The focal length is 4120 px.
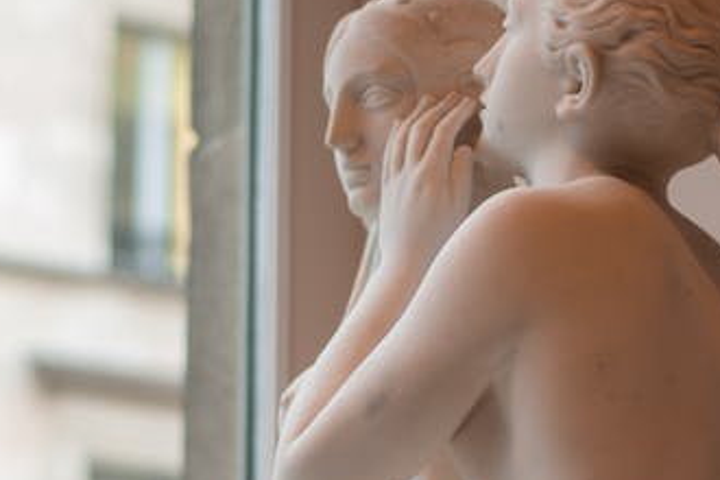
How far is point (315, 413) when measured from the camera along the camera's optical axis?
312 centimetres

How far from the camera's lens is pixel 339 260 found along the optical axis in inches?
173

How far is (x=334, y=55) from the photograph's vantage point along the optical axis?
11.4 ft

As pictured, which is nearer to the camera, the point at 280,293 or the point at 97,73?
the point at 280,293

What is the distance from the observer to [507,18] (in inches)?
127

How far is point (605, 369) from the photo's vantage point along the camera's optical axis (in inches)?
118

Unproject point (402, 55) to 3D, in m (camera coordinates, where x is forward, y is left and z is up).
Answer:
(3.40, -0.04, 0.15)

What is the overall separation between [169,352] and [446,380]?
474 cm

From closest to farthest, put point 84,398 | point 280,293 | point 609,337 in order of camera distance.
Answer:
point 609,337 < point 280,293 < point 84,398

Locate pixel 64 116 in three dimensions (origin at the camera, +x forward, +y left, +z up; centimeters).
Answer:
(793, 57, 24)

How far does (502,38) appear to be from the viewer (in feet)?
10.7

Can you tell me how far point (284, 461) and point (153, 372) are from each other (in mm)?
4490

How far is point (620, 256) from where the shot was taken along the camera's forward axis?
3028 millimetres

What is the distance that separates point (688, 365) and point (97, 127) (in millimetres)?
4881

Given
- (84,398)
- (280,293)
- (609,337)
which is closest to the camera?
(609,337)

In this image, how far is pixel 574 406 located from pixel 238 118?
5.36 feet

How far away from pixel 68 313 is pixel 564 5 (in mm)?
4468

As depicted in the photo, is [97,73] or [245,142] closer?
[245,142]

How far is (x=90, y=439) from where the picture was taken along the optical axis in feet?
24.1

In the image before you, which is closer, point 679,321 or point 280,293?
point 679,321

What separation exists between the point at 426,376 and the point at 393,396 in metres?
0.03

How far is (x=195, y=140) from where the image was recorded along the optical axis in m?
4.69

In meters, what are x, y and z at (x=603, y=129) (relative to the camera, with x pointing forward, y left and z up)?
(3.10, -0.18, 0.08)
